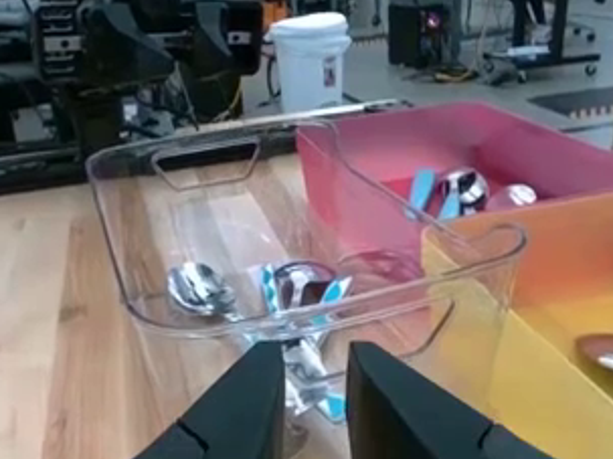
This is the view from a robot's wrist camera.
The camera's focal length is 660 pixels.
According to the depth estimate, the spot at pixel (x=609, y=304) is 0.43 m from the camera.
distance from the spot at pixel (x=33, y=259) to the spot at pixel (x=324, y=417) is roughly 0.34 m
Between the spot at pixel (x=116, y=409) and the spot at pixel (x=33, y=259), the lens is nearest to the spot at pixel (x=116, y=409).
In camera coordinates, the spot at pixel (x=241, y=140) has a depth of 0.75 m.
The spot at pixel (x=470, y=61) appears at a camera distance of 5.27 m.
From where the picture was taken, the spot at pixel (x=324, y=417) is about 0.31 m away.
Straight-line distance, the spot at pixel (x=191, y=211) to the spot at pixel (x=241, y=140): 0.17 m.
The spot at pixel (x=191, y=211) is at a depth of 0.61 m.
